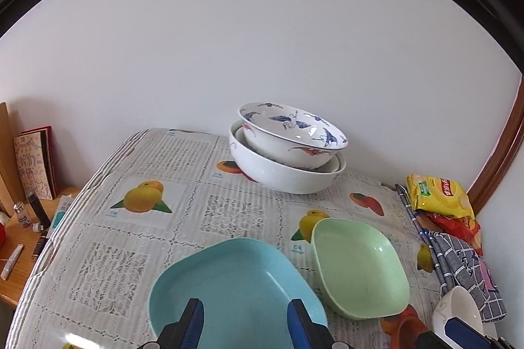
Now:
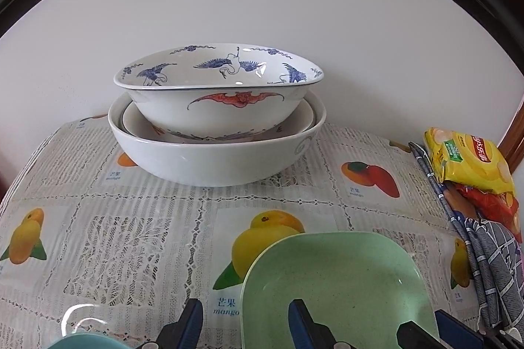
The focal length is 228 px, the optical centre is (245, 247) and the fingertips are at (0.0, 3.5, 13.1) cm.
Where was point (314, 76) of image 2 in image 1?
[342, 142]
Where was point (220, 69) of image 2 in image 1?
[283, 123]
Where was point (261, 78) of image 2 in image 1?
[310, 135]
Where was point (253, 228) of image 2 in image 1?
[309, 215]
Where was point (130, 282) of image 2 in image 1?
[248, 229]
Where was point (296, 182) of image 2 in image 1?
[325, 199]
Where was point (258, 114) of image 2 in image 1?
[316, 159]
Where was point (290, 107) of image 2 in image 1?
[328, 158]
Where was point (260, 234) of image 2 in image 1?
[312, 219]
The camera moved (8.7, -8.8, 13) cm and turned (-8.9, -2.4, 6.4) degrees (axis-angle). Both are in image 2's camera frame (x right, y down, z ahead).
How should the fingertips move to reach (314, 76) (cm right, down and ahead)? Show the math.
In image 1: (342, 142)
Lens distortion: too large to triangulate
Depth by eye ≈ 14.2 cm
Right of the camera ≈ 5.7 cm
Down from the camera ≈ -14.1 cm
From the fingertips = (right, down, depth) - fingertips = (5.7, -14.1, 14.2) - (0.0, 3.5, 13.1) = (5.7, -17.6, 1.1) cm
Would the fingertips close on that exact spot? no
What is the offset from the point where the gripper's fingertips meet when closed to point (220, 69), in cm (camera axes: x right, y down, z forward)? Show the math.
In image 1: (283, 123)
Lens distortion: too large to triangulate
Depth by eye ≈ 20.6 cm
Right of the camera ≈ -3.0 cm
Down from the camera ≈ -21.1 cm
From the fingertips = (right, down, depth) - fingertips = (-3.0, -21.1, 20.6) - (0.0, 3.5, 13.1) = (-3.0, -24.6, 7.5) cm
Would the fingertips close on that exact spot? no
